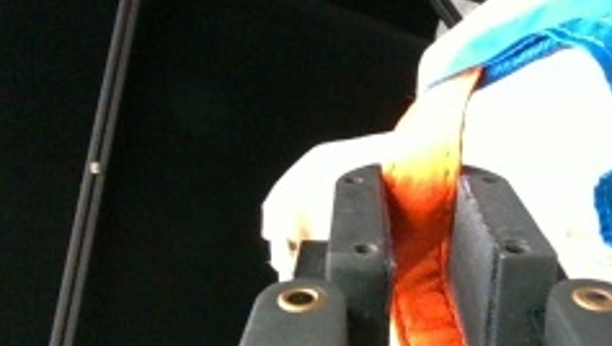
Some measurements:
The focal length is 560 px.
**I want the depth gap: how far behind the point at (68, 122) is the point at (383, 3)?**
39 cm

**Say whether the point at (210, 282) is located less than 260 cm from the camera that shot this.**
yep

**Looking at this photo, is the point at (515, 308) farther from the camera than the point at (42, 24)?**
nope

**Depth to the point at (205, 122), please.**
137 cm

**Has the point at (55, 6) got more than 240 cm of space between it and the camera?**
nope

